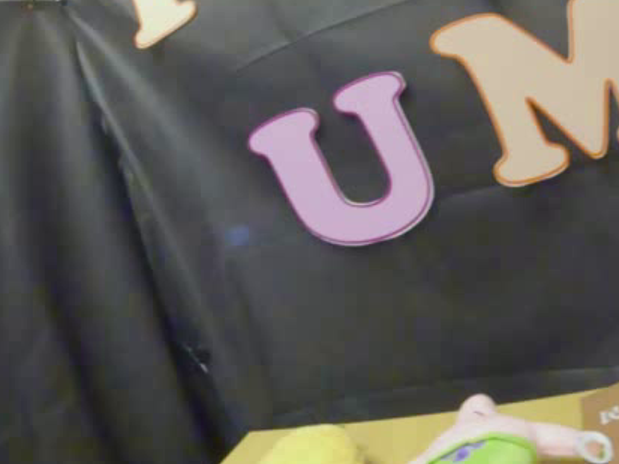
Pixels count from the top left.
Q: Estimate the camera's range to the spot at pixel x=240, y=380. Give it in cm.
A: 101.0 centimeters
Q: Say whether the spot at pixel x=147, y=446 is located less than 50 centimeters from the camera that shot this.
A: no
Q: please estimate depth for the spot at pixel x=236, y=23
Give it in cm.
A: 91.8 centimeters
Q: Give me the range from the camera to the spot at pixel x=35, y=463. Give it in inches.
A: 26.8 inches
